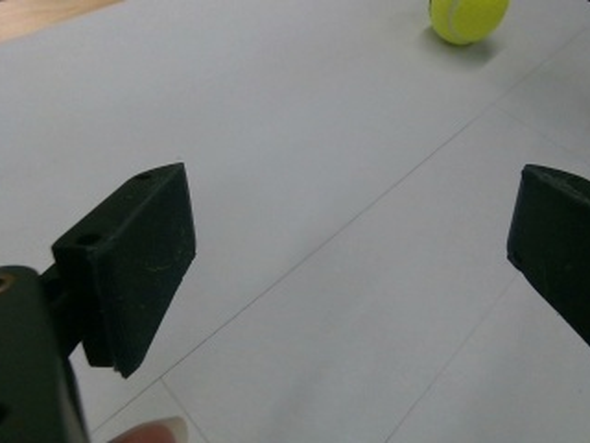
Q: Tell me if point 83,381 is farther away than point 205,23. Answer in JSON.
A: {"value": false}
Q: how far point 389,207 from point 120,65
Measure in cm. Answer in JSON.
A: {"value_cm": 23.3}
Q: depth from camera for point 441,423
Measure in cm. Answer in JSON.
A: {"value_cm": 18.1}
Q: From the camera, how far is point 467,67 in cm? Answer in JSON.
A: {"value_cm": 34.1}
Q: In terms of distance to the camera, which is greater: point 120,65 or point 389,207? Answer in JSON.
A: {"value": "point 120,65"}
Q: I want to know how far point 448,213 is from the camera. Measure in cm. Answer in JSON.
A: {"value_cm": 25.1}
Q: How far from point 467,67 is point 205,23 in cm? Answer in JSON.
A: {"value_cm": 23.3}
